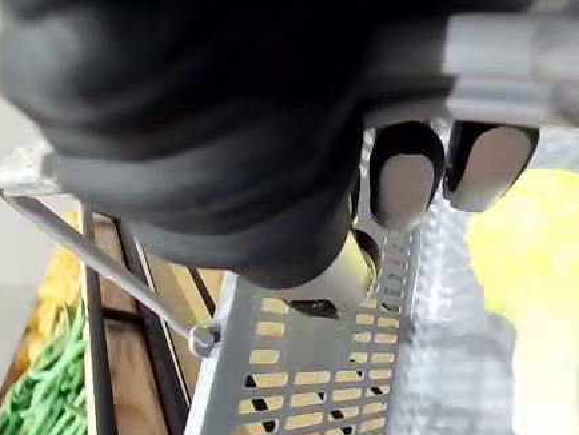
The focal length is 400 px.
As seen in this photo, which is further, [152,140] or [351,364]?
[351,364]

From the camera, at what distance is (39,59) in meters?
0.05

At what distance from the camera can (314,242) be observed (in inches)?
3.00

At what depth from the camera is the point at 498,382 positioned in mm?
274

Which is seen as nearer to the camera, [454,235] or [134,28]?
[134,28]

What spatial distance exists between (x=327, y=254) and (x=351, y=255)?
0.044 ft

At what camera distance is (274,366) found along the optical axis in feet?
0.76

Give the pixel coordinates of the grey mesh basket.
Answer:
(310, 426)

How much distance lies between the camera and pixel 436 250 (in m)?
0.34

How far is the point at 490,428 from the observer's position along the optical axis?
0.879 ft

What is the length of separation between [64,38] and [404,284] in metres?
0.33

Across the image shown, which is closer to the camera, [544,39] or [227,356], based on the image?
[544,39]

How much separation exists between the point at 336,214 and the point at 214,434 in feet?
0.58

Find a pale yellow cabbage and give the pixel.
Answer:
(575,332)

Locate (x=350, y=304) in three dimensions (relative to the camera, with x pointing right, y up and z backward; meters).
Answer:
(0.017, -0.025, -0.111)

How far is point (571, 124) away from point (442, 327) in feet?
0.94

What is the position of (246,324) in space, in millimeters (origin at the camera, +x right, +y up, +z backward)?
(-23, -57, -214)

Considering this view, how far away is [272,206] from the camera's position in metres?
0.07

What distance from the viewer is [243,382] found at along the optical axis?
21.5 cm
